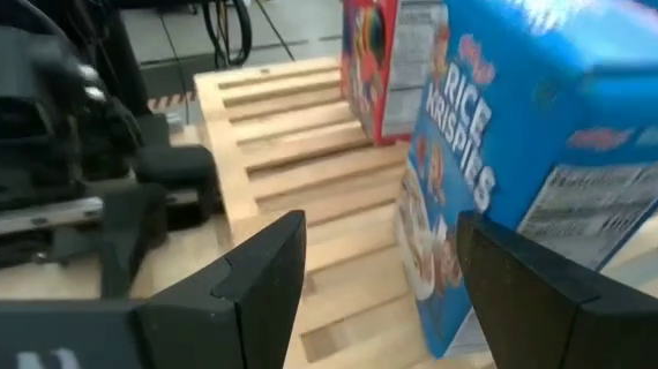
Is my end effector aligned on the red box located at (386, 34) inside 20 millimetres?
No.

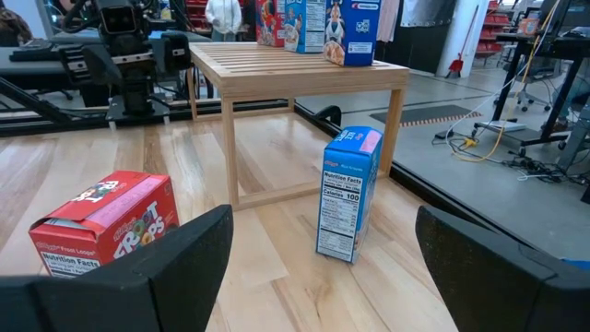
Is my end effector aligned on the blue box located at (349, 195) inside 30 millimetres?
No.

